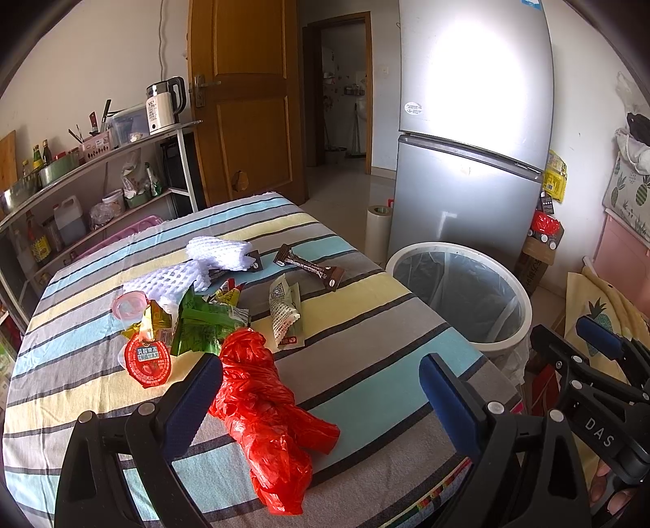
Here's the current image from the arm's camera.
Prompt: the depth at the spot at 244,158?
a) 28.4 inches
b) 84.3 inches
c) 16.5 inches
d) 49.0 inches
Response: d

Prompt: Is the spot at 408,332 nearer the camera than the spot at 226,351, or is it the reverse?
a) the spot at 408,332
b) the spot at 226,351
Response: b

Prompt: How far apart, point to point, are the spot at 244,158 and the spot at 262,364?
a) 55.1 inches
b) 28.2 inches
c) 107.5 inches
Response: a

Prompt: What is the depth value of the spot at 262,364?
a) 3.1 inches
b) 5.7 inches
Response: b

Prompt: Compare the spot at 508,386 with the spot at 293,433: which one is closer to the camera?
a) the spot at 293,433
b) the spot at 508,386
Response: a

